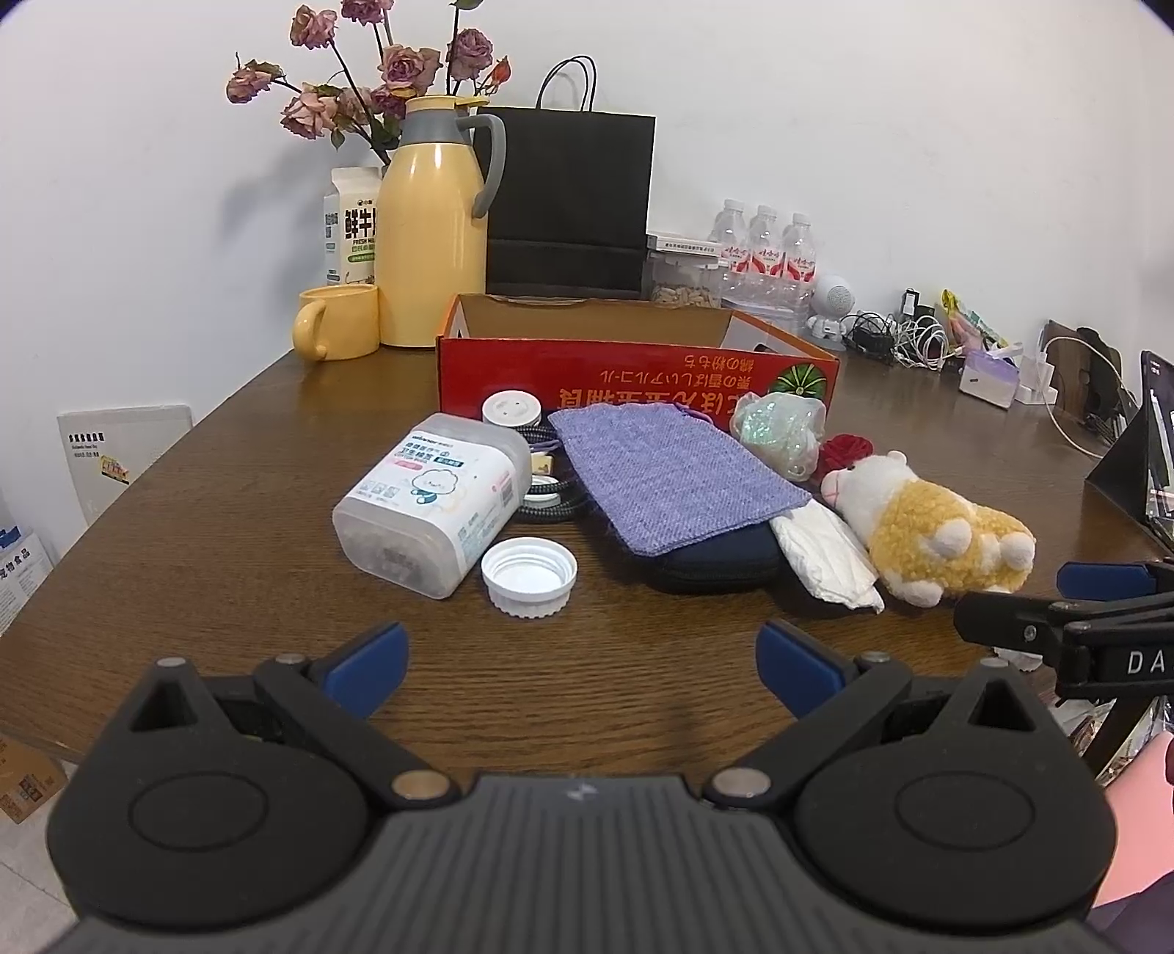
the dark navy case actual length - 6.3 centimetres
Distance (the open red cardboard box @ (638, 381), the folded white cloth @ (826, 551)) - 20.8 centimetres
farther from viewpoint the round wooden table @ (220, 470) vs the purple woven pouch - the round wooden table
